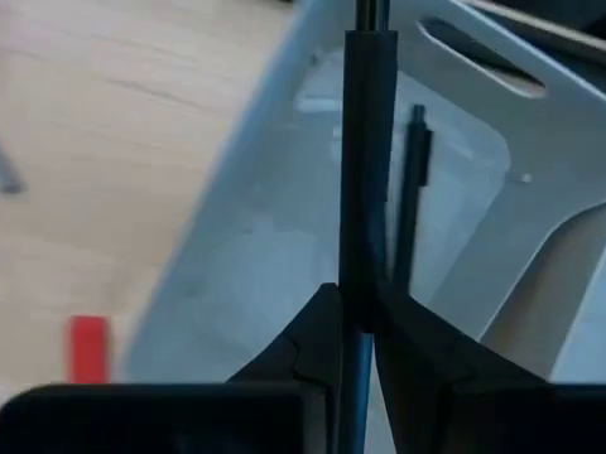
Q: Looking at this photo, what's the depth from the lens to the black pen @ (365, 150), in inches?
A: 3.3
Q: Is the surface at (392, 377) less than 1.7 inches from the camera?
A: no
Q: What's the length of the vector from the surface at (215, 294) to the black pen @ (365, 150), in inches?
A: 6.8
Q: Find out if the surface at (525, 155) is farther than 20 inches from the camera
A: no
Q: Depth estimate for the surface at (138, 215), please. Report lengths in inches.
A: 9.0
